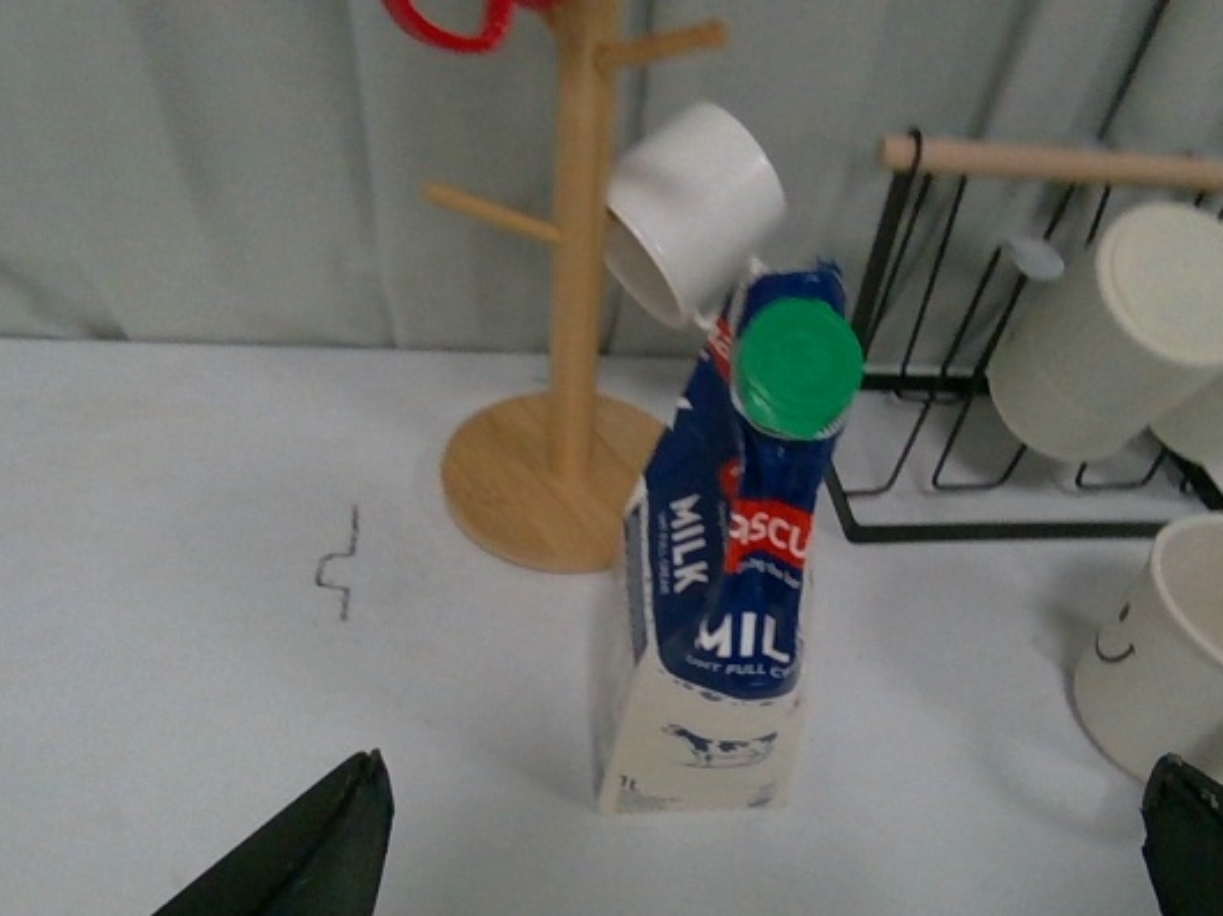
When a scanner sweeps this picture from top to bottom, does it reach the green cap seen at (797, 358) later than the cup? yes
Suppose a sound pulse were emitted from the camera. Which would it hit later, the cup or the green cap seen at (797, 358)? the cup
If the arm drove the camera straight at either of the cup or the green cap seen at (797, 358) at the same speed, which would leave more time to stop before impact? the cup
